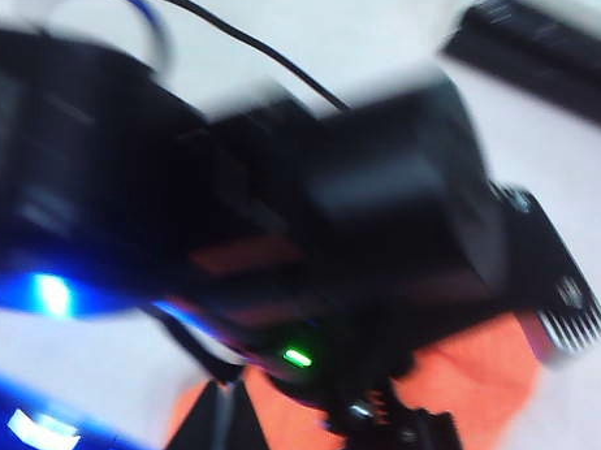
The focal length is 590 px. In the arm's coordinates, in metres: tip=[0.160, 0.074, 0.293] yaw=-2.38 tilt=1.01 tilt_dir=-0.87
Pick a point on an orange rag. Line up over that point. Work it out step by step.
Orange rag: pixel (478, 375)
Going straight down, the gripper lands at: (216, 430)
Gap right in the image ≈ 0.150 m
Gap up in the image ≈ 0.033 m
Image right, in the arm's axes = (cos(yaw), sin(yaw)) = (cos(-2.38), sin(-2.38)) = (-0.724, -0.690)
Image up, in the arm's axes = (-sin(yaw), cos(yaw)) = (0.690, -0.724)
Move = gap right × image right + gap up × image up = 0.150 × (-0.724, -0.690) + 0.033 × (0.690, -0.724) = (-0.086, -0.127) m
New position = tip + move = (0.160, 0.074) + (-0.086, -0.127) = (0.074, -0.053) m
Length of the move = √((-0.086)² + (-0.127)²) = 0.153 m
Lined up before the move (within 0.02 m)? 0.153 ≥ 0.02, so no
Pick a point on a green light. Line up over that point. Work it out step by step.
Green light: pixel (293, 355)
Going straight down, the gripper lands at: (216, 430)
Gap right in the image ≈ 0.024 m
Gap up in the image ≈ 0.020 m
Image right, in the arm's axes = (cos(yaw), sin(yaw)) = (cos(-2.38), sin(-2.38)) = (-0.724, -0.690)
Image up, in the arm's axes = (-sin(yaw), cos(yaw)) = (0.690, -0.724)
Move = gap right × image right + gap up × image up = 0.024 × (-0.724, -0.690) + 0.020 × (0.690, -0.724) = (-0.004, -0.031) m
New position = tip + move = (0.160, 0.074) + (-0.004, -0.031) = (0.156, 0.043) m
Length of the move = √((-0.004)² + (-0.031)²) = 0.031 m
Lined up before the move (within 0.02 m)? 0.031 ≥ 0.02, so no
